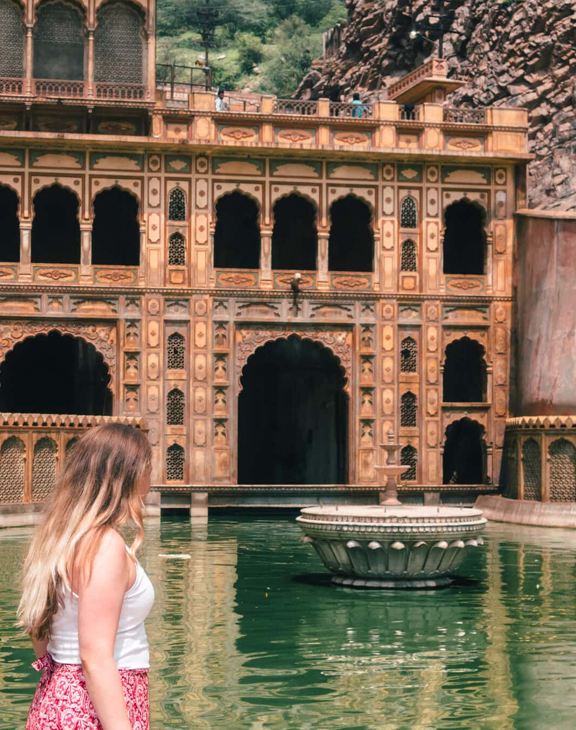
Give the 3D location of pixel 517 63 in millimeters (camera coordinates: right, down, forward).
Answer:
(7728, -10190, 41901)

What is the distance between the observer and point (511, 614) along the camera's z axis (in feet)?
42.4

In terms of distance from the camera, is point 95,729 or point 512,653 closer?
point 95,729

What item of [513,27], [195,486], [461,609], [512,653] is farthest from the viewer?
[513,27]

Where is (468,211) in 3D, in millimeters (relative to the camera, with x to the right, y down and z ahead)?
(4835, -4120, 33065)

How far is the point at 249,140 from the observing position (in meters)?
30.0

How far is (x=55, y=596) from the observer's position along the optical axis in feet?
10.7

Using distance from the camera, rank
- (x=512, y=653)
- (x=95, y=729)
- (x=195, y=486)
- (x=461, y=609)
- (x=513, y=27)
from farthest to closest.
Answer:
(x=513, y=27)
(x=195, y=486)
(x=461, y=609)
(x=512, y=653)
(x=95, y=729)

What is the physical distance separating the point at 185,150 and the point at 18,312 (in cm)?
573

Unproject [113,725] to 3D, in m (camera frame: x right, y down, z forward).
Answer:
(-0.46, 0.95, 3.11)

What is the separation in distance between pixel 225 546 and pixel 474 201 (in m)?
14.2

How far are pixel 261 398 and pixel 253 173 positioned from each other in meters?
8.64

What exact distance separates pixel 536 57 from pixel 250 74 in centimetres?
4113

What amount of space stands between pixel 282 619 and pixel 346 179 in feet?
65.2

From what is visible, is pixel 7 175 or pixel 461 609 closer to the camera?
pixel 461 609

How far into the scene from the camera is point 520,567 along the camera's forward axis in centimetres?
1789

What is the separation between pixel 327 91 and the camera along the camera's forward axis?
175 ft

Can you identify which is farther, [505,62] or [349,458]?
[505,62]

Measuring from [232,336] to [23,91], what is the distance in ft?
25.3

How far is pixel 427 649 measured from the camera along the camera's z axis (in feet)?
35.2

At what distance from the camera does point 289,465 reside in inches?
1401

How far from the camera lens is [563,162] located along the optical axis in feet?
131

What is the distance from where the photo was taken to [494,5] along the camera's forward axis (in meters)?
43.3
